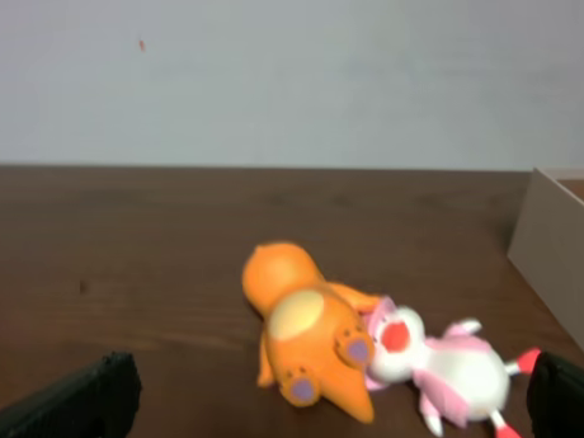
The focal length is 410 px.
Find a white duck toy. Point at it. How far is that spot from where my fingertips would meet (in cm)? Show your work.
Where the fingertips would meet: at (323, 374), depth ≈ 9.5 cm
White duck toy: at (457, 370), depth ≈ 25.7 cm
Ahead = object depth - fingertip depth = 25.7 - 9.5 = 16.2 cm
Right of the fingertips ≈ 8.2 cm
Down from the fingertips ≈ 5.5 cm
Distance = √(ahead² + right² + down²) = √(16.2² + 8.2² + 5.5²) = 19.0 cm
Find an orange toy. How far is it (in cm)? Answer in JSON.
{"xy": [316, 351], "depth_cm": 24.5}
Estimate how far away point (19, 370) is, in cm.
28.9
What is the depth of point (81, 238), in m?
0.432
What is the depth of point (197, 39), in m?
0.518
